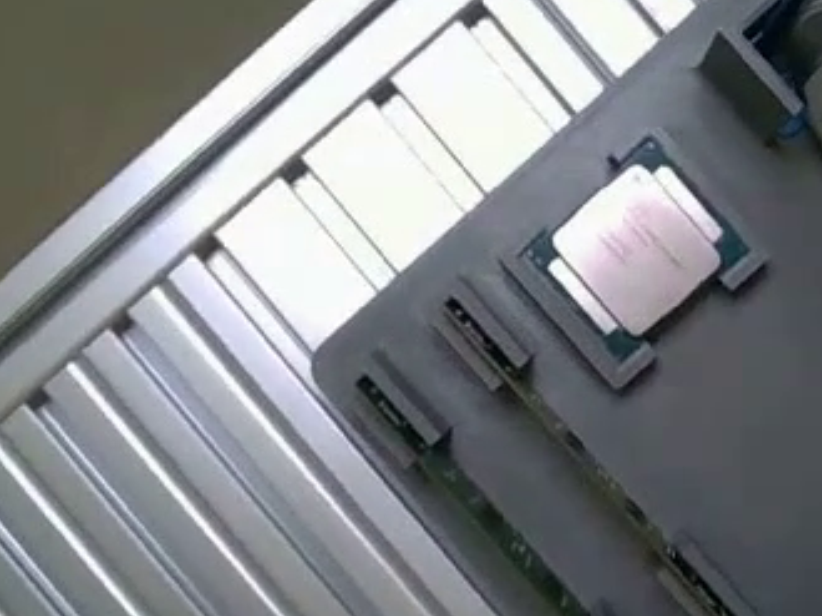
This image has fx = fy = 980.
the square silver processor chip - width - 42 millimetres
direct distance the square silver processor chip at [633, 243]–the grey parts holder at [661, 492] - 81 millimetres
